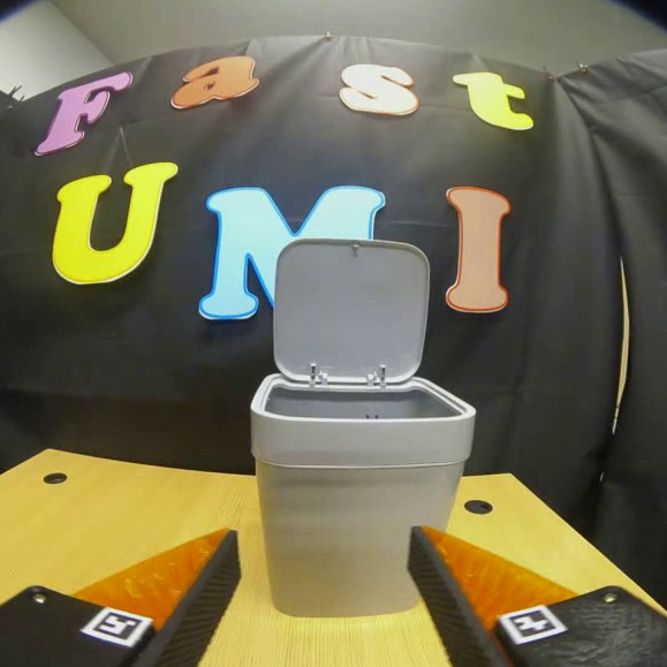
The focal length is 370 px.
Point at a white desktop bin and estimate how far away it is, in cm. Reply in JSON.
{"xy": [363, 432], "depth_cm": 28.0}
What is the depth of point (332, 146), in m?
0.595
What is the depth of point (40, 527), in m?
0.403
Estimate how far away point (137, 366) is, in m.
0.672
